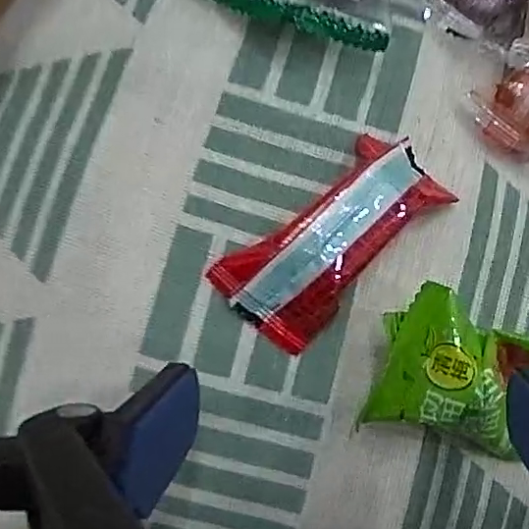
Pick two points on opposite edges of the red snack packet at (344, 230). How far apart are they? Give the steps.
Actual size ≈ 6.4 cm
Edges: (245, 318), (417, 166)
Size in pixels = √((417 - 245)² + (318 - 166)²) = 230 px
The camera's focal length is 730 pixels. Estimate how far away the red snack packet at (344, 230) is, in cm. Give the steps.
Depth = focal length × actual size / size in pixels = 730 × 6.4 / 230 = 20.3 cm
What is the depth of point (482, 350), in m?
0.185
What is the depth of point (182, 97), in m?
0.208
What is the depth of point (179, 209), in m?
0.200
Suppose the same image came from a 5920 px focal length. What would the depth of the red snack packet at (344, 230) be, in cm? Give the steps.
Depth = focal length × actual size / size in pixels = 5920 × 6.4 / 230 = 164.7 cm
